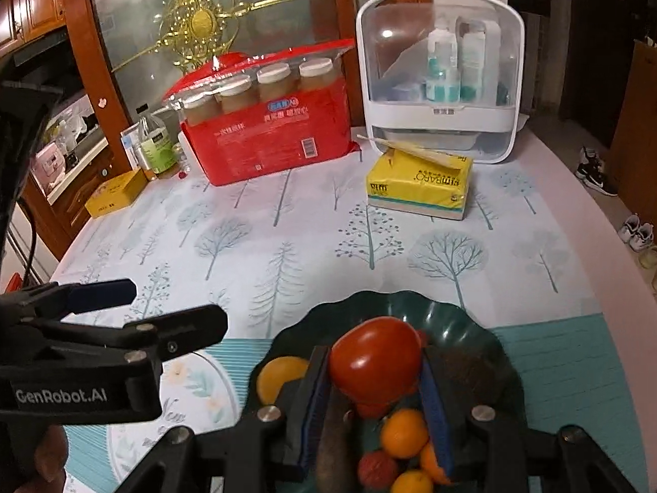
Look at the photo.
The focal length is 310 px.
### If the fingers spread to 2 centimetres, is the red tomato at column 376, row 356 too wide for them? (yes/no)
Yes

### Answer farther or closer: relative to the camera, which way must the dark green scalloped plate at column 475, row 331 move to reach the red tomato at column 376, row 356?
closer

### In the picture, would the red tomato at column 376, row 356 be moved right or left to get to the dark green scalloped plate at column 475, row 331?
right

